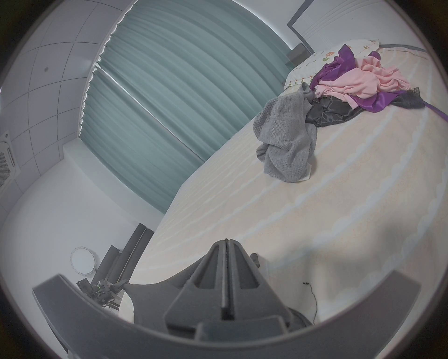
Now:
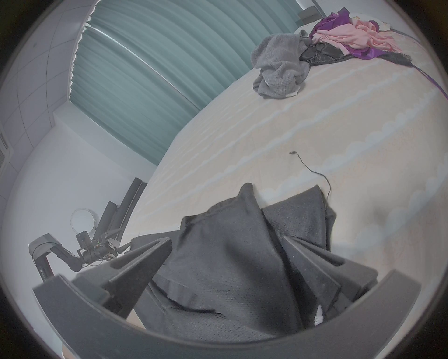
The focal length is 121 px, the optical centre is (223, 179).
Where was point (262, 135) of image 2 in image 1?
[273, 241]
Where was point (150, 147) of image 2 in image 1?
[156, 194]
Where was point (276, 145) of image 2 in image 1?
[289, 263]
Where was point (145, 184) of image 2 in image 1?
[149, 231]
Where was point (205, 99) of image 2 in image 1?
[208, 150]
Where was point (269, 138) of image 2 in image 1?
[281, 249]
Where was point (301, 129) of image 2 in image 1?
[317, 246]
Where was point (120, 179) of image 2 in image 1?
[124, 224]
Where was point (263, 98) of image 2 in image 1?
[269, 175]
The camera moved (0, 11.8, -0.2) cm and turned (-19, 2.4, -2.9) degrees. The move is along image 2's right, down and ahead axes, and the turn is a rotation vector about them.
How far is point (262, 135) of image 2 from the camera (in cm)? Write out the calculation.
Same point in image 1: (273, 241)
Lens distortion: too large to triangulate
Depth ~ 20.1 cm
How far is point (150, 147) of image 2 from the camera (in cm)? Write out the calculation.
Same point in image 1: (156, 194)
Lens distortion: too large to triangulate
Depth ~ 198.8 cm
